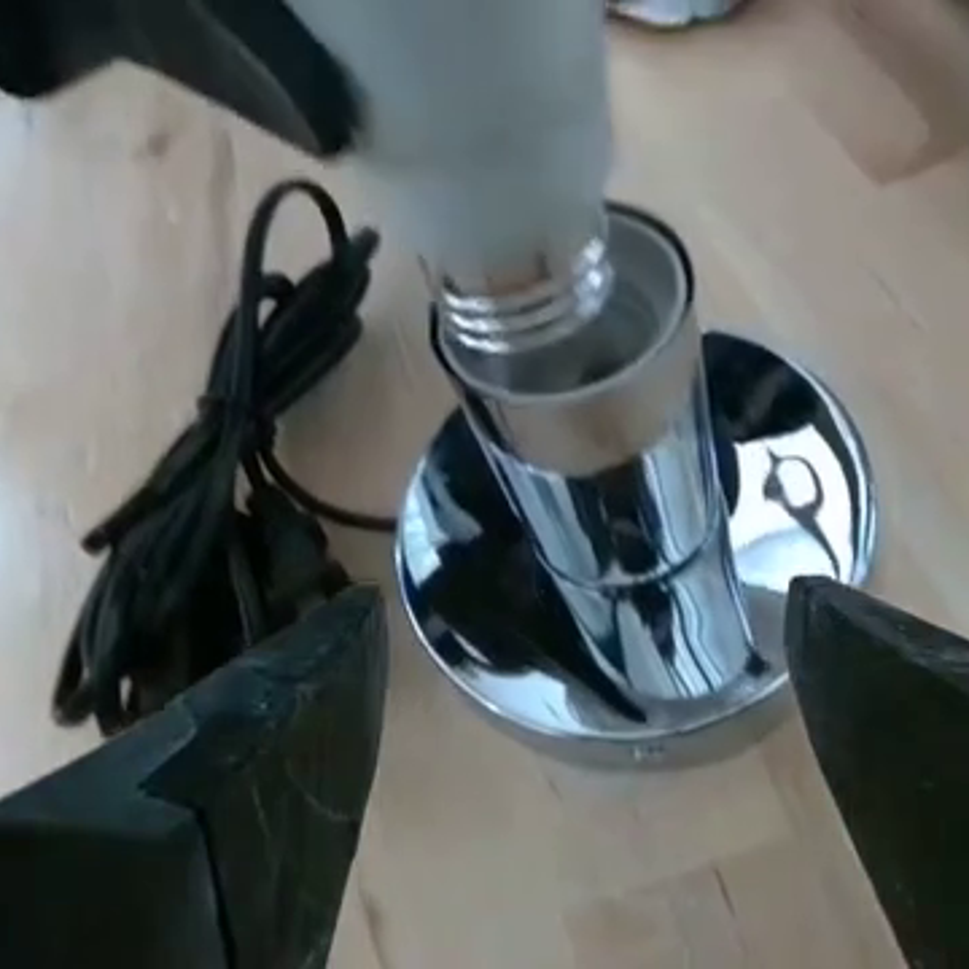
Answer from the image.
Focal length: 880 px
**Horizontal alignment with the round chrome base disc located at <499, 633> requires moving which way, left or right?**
Left, judging by the image.

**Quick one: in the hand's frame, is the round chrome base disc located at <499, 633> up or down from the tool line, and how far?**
The gripper should go 3.3 centimetres down.

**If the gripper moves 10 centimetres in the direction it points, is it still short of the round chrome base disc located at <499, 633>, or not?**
nope

